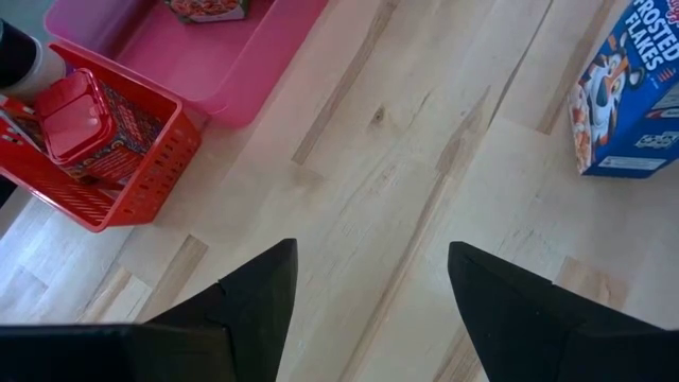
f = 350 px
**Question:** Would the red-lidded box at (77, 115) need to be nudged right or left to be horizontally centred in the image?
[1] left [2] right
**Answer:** 2

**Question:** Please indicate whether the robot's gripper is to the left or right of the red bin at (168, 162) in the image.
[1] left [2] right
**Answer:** 2

